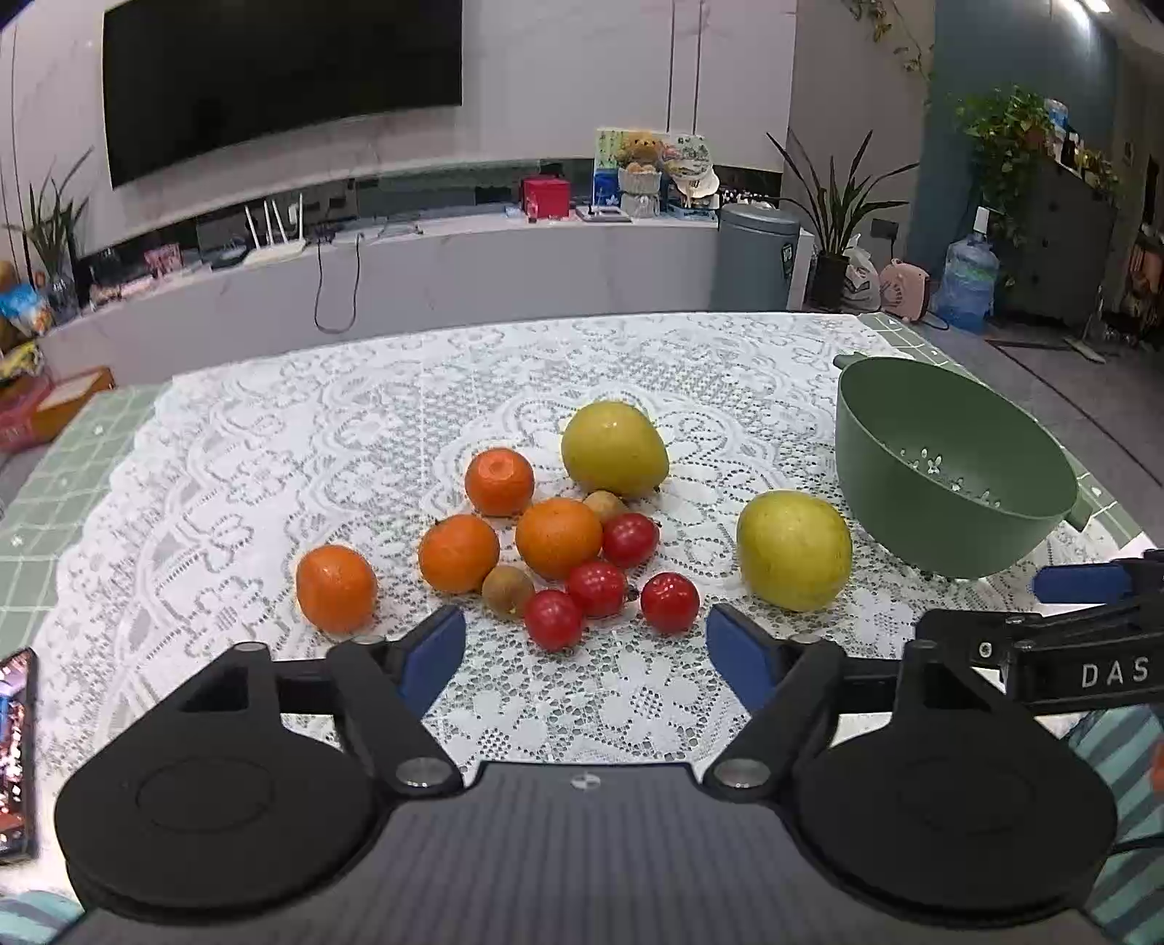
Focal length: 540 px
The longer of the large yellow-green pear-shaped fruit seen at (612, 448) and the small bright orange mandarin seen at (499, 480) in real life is the large yellow-green pear-shaped fruit.
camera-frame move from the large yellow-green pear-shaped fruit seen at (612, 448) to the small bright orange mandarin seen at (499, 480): 7 cm left, 2 cm down and 0 cm back
